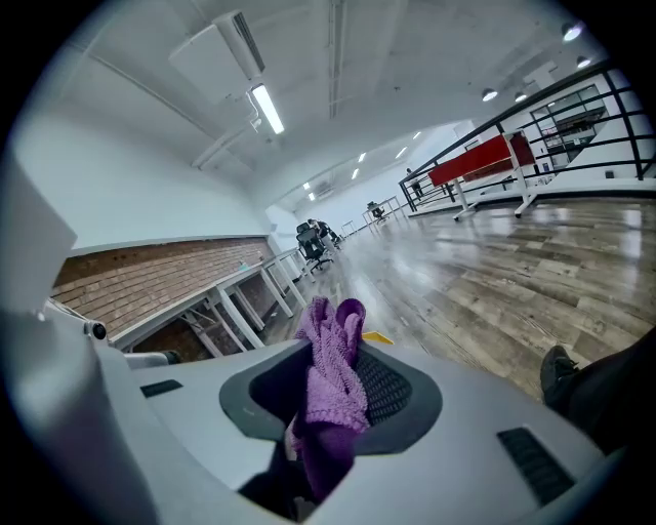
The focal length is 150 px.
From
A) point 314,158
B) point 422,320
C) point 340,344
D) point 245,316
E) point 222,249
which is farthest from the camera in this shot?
point 314,158

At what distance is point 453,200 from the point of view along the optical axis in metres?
2.369

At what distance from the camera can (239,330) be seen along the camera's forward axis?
4.964 ft

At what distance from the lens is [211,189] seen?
6.924ft

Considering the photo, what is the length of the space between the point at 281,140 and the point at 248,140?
101.8cm

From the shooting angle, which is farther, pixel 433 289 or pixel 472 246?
pixel 472 246

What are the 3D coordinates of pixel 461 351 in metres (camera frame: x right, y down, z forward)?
(0.536, 0.370, 0.474)

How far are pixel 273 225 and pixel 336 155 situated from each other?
235.4 centimetres

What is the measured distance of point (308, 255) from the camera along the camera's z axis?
361.5 centimetres

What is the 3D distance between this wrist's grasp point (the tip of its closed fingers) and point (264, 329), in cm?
209.9

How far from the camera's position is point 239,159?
102.91 inches

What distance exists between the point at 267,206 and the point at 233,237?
5.327 feet

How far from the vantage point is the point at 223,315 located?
4.655ft

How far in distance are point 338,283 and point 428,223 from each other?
1.932 metres

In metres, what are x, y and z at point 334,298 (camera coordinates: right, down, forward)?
(0.024, 0.415, 1.713)

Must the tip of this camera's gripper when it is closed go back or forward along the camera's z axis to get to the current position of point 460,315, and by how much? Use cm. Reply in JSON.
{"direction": "forward", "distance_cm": 52.3}

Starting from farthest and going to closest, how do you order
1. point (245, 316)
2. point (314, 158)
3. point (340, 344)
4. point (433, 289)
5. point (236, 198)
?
point (314, 158)
point (236, 198)
point (245, 316)
point (433, 289)
point (340, 344)

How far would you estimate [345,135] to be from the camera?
124.99 inches

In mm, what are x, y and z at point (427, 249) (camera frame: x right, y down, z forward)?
(1053, -138, 1543)

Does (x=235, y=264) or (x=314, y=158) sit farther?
(x=314, y=158)

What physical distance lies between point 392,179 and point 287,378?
6.008 metres

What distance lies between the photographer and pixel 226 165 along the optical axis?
2475 millimetres

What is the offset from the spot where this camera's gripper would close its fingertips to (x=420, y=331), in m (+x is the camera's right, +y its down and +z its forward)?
(0.469, 0.312, 0.598)

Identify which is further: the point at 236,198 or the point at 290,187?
the point at 290,187

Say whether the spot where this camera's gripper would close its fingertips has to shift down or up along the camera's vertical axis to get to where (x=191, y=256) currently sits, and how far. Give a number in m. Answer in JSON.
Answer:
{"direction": "up", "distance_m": 0.114}

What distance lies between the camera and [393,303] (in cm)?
107.5

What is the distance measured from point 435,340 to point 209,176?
3653mm
